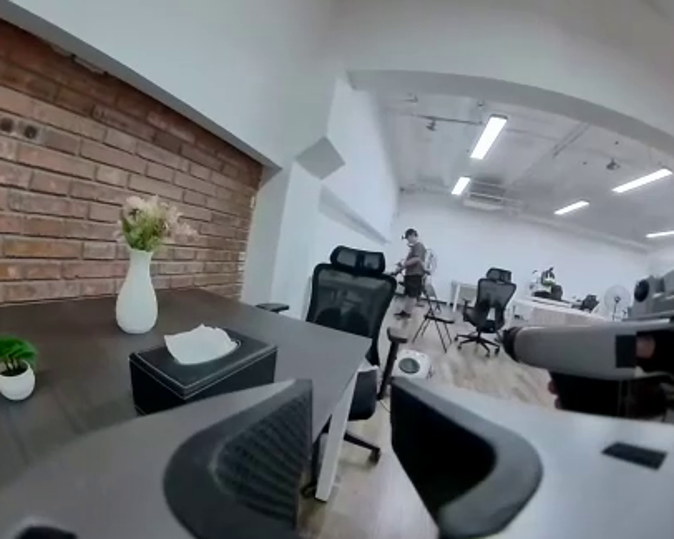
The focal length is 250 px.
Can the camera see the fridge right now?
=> No.
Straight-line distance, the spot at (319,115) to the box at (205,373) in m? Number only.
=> 1.36
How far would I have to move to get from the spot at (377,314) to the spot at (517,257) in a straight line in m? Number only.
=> 4.57
